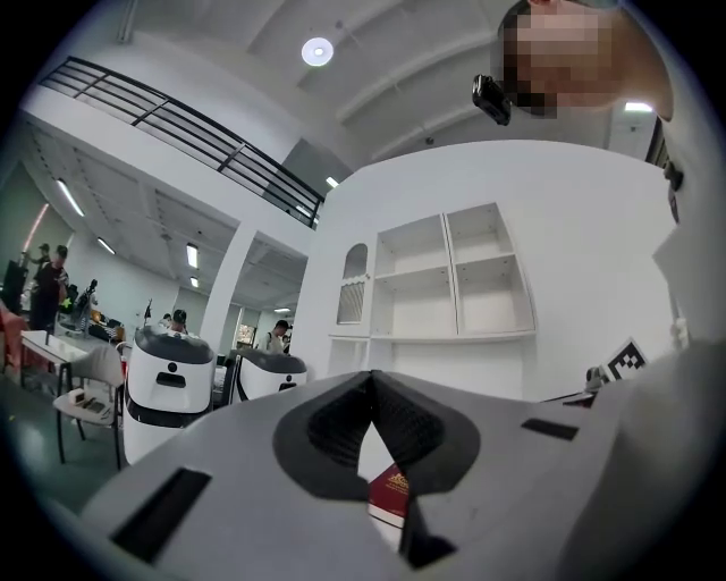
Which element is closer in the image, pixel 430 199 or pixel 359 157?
pixel 430 199

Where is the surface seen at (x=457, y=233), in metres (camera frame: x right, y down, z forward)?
(0.541, -0.327, 0.915)

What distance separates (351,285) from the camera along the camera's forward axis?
1.01 metres

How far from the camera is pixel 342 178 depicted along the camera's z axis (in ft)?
11.87

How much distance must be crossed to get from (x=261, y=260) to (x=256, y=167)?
1485 mm

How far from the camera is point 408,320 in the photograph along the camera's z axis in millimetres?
986

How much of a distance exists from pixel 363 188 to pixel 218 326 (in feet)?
7.21

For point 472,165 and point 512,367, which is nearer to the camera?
point 512,367

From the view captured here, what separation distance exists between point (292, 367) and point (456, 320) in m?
1.18

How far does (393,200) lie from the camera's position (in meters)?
1.52

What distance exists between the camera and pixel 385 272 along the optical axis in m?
1.03

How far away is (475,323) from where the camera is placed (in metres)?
0.77

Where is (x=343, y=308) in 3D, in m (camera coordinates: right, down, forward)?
(-0.132, 0.114, 0.982)

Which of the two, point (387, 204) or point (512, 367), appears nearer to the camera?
point (512, 367)

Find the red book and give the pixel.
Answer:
(391, 495)

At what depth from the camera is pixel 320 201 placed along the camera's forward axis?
2.69 meters

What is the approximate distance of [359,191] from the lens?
200.4 centimetres

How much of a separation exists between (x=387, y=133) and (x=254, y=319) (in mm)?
7259
